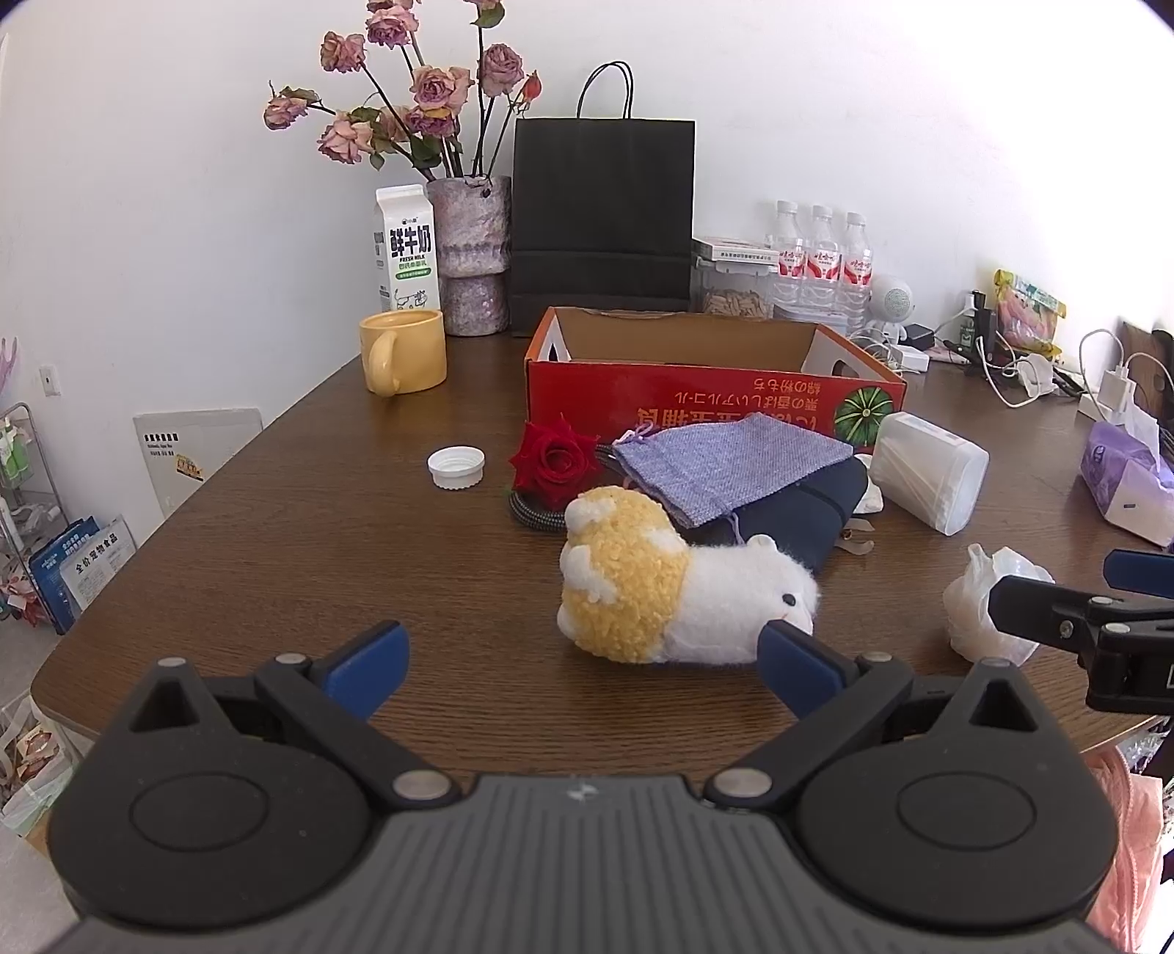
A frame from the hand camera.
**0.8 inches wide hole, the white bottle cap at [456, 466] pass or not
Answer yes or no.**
No.

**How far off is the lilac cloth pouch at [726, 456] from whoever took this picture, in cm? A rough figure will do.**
36 centimetres.

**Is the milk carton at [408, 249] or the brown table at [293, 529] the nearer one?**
The brown table.

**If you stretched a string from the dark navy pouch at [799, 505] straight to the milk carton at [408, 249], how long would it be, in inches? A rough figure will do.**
24 inches.

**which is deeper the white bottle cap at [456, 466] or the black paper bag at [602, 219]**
The black paper bag.

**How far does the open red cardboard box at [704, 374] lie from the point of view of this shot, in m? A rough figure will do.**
0.41 metres.

